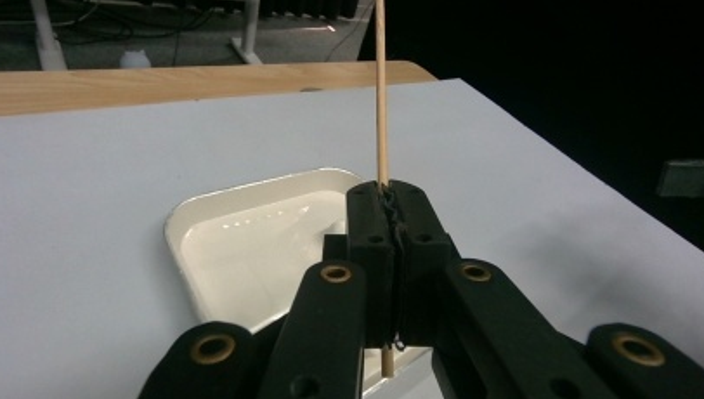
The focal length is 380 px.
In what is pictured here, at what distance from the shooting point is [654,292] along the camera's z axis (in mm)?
334

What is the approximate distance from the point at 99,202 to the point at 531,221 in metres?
0.35

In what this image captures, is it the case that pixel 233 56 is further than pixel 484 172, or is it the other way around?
pixel 233 56

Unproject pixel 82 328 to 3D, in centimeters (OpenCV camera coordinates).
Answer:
(-13.0, 6.2, 17.8)

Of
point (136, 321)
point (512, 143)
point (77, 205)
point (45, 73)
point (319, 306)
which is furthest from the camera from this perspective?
point (512, 143)

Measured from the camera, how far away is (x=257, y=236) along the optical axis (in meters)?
0.25

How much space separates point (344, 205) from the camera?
0.29m

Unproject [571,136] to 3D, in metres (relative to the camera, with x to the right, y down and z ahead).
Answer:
(0.480, -0.139, 0.827)

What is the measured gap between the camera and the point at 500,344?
0.06 m

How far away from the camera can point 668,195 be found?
0.874 feet

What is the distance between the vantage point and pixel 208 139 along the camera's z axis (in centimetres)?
30.6

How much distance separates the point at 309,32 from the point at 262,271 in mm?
2164

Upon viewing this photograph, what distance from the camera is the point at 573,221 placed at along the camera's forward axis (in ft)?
1.25

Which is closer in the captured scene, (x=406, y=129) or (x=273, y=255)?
(x=273, y=255)

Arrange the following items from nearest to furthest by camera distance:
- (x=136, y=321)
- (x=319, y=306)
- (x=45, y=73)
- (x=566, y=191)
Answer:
(x=319, y=306)
(x=136, y=321)
(x=45, y=73)
(x=566, y=191)

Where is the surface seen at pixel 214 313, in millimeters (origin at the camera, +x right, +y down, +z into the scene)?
(-75, 62, 202)

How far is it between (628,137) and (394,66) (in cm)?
51.3

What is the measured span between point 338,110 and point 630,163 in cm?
66.3

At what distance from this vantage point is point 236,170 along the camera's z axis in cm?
28.9

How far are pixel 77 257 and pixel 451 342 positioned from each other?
8.43 inches

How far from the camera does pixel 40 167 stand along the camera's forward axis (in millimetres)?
238

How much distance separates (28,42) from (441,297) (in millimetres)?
1867

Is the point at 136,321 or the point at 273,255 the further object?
the point at 273,255
